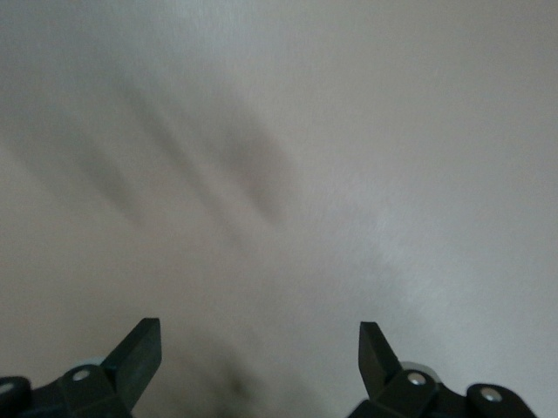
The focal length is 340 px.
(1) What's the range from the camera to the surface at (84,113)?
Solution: approximately 211 mm
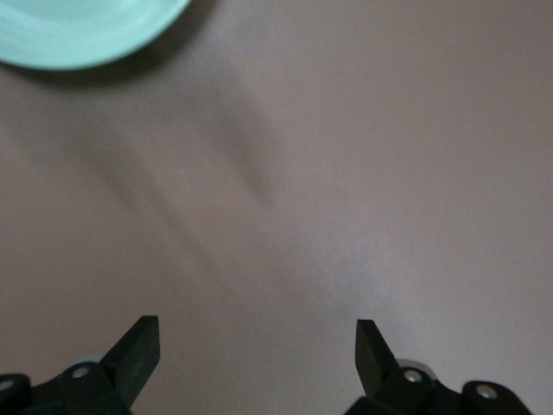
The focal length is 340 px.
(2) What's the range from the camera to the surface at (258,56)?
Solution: approximately 219 mm
